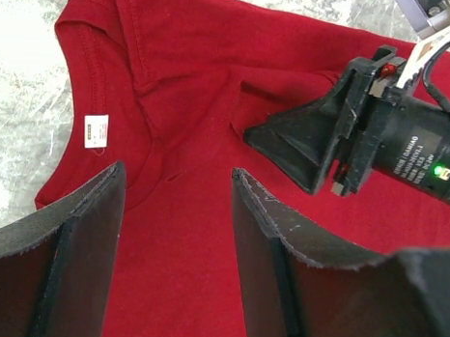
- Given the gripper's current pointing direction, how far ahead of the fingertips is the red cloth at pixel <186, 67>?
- 169 mm
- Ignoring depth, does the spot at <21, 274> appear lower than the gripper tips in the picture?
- yes
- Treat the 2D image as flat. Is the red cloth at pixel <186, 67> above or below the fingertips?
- above
